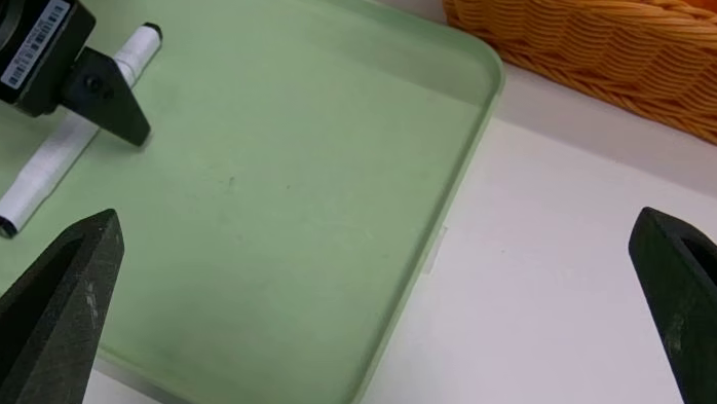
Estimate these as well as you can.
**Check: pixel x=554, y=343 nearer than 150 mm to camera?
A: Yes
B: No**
B: No

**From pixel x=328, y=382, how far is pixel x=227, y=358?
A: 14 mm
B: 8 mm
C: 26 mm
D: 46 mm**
D: 46 mm

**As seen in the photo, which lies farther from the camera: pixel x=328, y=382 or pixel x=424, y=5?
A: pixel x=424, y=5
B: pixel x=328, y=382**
A: pixel x=424, y=5

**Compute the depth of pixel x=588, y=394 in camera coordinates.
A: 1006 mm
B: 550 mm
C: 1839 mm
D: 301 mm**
D: 301 mm

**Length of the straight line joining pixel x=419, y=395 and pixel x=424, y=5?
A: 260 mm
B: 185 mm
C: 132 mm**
A: 260 mm

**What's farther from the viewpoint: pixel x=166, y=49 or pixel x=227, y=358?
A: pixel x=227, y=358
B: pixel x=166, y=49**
B: pixel x=166, y=49

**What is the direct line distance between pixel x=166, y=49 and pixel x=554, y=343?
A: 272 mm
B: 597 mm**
A: 272 mm

